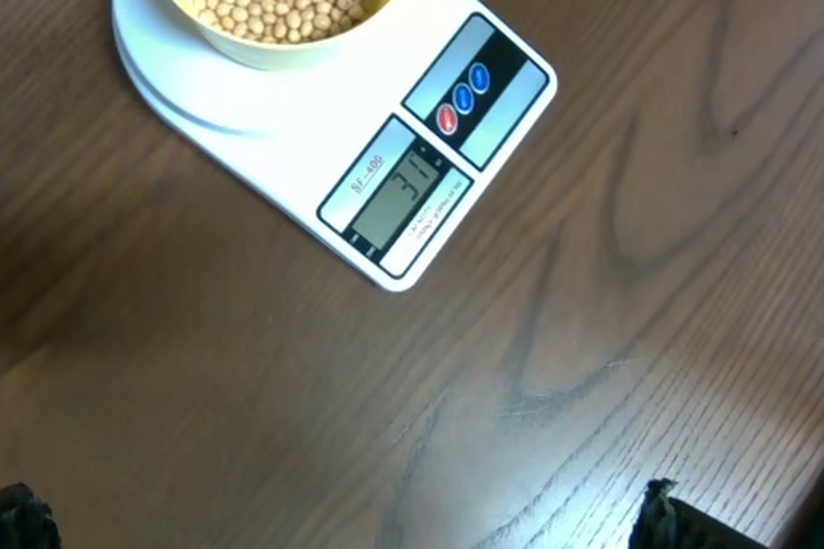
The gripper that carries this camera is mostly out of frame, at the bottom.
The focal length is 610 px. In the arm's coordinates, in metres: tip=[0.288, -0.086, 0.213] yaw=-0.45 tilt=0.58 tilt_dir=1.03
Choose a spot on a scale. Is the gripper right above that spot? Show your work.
Scale: at (372, 137)
Spot straight below the gripper: (321, 434)
Gap right in the picture ≈ 0.024 m
Gap up in the picture ≈ 0.150 m
Picture right, in the arm's axes = (cos(yaw), sin(yaw)) = (cos(-0.45), sin(-0.45)) = (0.900, -0.435)
Picture up, in the arm's axes = (-sin(yaw), cos(yaw)) = (0.435, 0.900)
Move = gap right × picture right + gap up × picture up = 0.024 × (0.900, -0.435) + 0.150 × (0.435, 0.900) = (0.087, 0.125) m
Goal = tip + move = (0.288, -0.086) + (0.087, 0.125) = (0.375, 0.039) m
Length of the move = √(0.087² + 0.125²) = 0.152 m
Lined up (within 0.02 m)? 0.152 ≥ 0.02, so no
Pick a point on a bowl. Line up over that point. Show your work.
Bowl: at (260, 55)
Spot straight below the gripper: (321, 434)
Gap right in the picture ≈ -0.030 m
Gap up in the picture ≈ 0.165 m
Picture right, in the arm's axes = (cos(yaw), sin(yaw)) = (cos(-0.45), sin(-0.45)) = (0.900, -0.435)
Picture up, in the arm's axes = (-sin(yaw), cos(yaw)) = (0.435, 0.900)
Move = gap right × picture right + gap up × picture up = -0.030 × (0.900, -0.435) + 0.165 × (0.435, 0.900) = (0.045, 0.162) m
Goal = tip + move = (0.288, -0.086) + (0.045, 0.162) = (0.333, 0.076) m
Length of the move = √(0.045² + 0.162²) = 0.168 m
Already lined up (within 0.02 m)? 0.168 ≥ 0.02, so no
